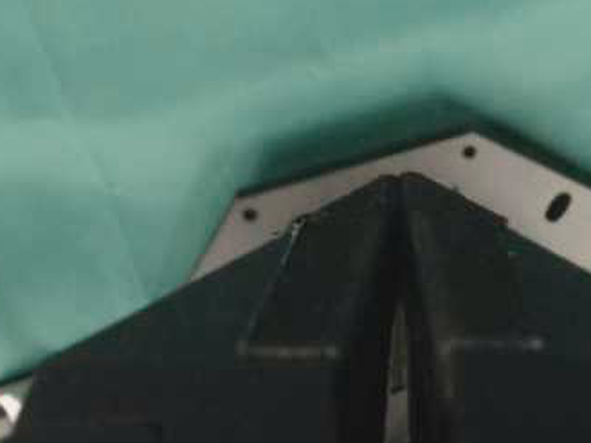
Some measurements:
In this picture, how far from the camera is the surface at (54, 200)?
0.417 m.
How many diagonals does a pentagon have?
A pentagon has five diagonals.
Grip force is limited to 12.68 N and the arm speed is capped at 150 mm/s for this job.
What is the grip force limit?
12.68 N
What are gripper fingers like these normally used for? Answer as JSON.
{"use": "grasping and holding objects"}
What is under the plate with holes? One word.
Cloth
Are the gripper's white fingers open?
The fingers are black, not white.
